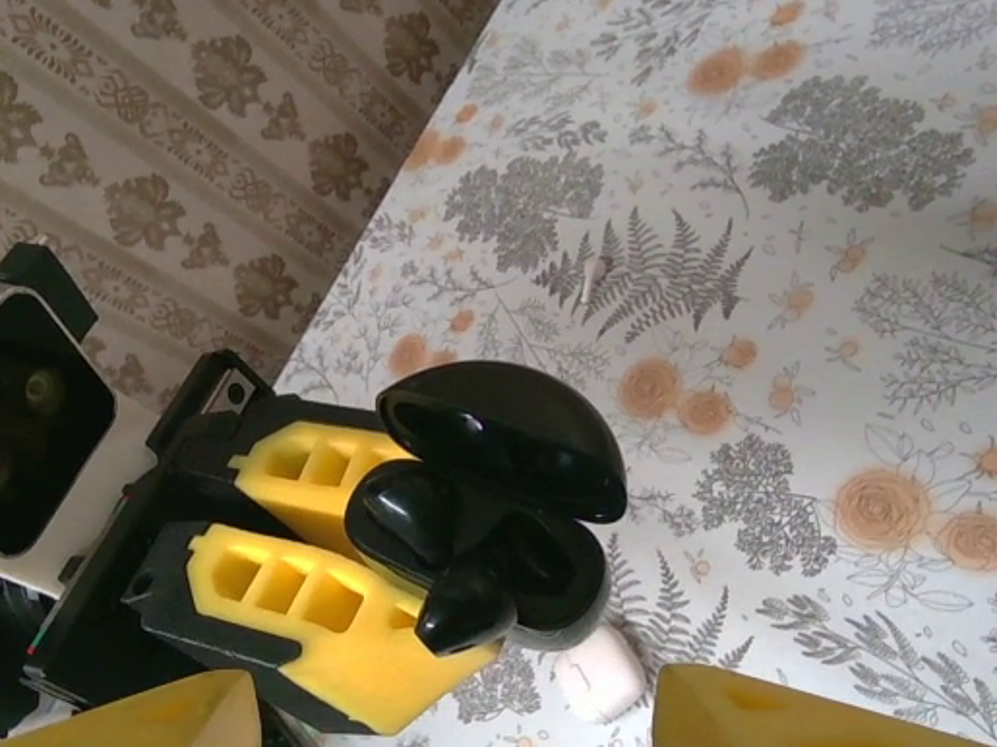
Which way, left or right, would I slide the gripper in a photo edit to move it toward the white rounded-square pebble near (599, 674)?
right
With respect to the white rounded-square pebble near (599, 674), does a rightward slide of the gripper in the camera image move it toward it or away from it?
toward it
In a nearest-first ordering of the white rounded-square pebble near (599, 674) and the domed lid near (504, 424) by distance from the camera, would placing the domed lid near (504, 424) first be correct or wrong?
correct
